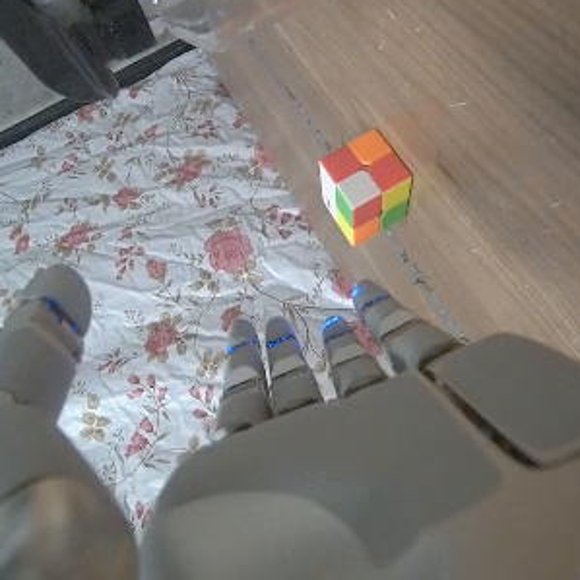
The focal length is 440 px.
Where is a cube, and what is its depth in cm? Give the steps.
Pixel: (365, 175)
Endpoints: (342, 148), (391, 225)
Size in the image = √((391 - 342)² + (225 - 148)²) = 91 px
Physical size ≈ 6.5 cm
Distance from the camera = focal length × physical size / size in the image = 440 × 6.5 / 91 = 31.4 cm
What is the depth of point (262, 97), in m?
0.620
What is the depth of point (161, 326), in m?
0.704
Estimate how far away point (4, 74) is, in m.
0.931
